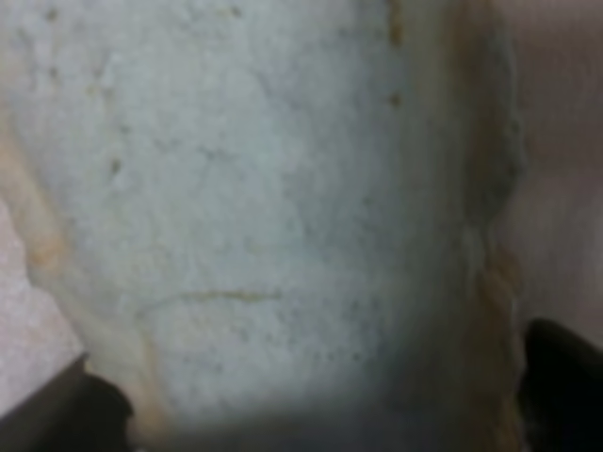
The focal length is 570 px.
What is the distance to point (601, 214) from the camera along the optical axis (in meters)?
0.126

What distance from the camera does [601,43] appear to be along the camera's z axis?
0.113 metres
